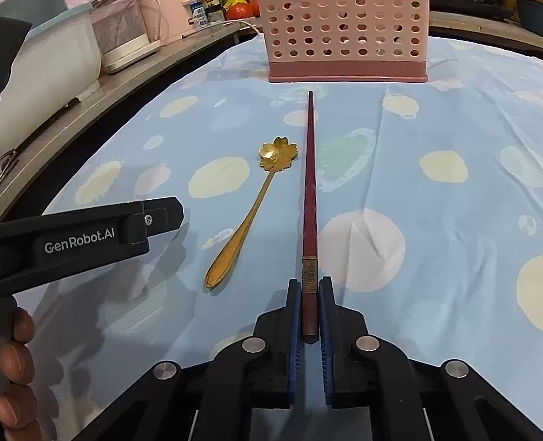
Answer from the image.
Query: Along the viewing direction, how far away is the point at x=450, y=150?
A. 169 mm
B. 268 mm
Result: A
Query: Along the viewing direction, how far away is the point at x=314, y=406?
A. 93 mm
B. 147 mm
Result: A
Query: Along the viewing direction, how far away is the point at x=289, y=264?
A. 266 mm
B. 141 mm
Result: B
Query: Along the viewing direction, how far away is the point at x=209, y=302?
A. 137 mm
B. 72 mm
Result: A
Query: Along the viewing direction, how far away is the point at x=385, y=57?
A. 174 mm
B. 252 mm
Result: B
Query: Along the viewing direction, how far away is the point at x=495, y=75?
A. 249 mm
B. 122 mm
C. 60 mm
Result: A
